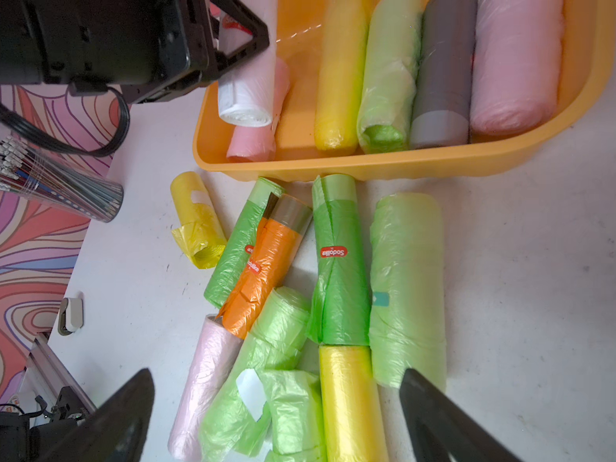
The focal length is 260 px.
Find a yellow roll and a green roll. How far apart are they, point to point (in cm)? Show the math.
Yellow roll: at (355, 434), depth ≈ 19.7 cm
Green roll: at (407, 321), depth ≈ 18.9 cm
Gap in the image plane ≈ 8.8 cm
Depth gap = 19.7 − 18.9 = 0.8 cm
Total distance = √(gap in the image plane² + depth gap²) = √(8.8² + 0.8²) = 8.8 cm
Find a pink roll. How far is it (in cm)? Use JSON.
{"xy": [519, 26], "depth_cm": 19.8}
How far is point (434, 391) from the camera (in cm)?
8.0
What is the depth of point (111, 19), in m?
0.141
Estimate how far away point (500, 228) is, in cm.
21.1
